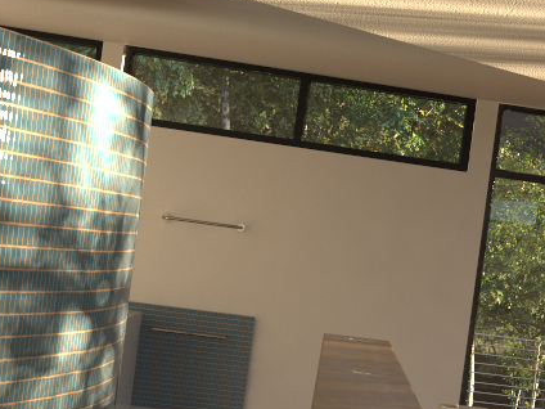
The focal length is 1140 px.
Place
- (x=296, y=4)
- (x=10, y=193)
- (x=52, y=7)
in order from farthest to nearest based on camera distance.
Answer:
(x=52, y=7) → (x=296, y=4) → (x=10, y=193)

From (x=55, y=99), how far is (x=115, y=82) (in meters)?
0.24

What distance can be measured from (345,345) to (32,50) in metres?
2.70

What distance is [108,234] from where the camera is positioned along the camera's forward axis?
108 inches

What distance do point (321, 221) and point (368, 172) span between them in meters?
0.45

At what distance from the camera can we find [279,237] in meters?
7.68

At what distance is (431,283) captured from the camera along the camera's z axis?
7612 mm

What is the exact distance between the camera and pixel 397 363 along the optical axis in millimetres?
4338

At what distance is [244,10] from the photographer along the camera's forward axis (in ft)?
10.5

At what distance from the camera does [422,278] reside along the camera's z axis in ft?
25.0

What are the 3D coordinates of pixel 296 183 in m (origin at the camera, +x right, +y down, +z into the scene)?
(0.16, -0.14, 7.69)

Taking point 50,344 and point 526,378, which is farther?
point 526,378

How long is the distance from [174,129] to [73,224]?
5270 millimetres

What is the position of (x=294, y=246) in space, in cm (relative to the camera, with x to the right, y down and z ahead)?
(15, 28, 767)

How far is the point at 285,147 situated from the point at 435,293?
1.39 meters

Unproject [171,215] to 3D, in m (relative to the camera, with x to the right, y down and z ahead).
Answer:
(-0.64, 0.08, 7.72)

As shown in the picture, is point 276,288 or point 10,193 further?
point 276,288

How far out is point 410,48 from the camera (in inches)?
141

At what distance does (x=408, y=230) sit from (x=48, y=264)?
5309mm

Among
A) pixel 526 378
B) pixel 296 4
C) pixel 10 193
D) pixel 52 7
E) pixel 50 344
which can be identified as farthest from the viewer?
pixel 526 378

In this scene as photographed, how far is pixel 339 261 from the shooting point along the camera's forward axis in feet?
25.1

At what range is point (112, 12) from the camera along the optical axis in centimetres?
430

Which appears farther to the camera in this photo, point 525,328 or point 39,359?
point 525,328
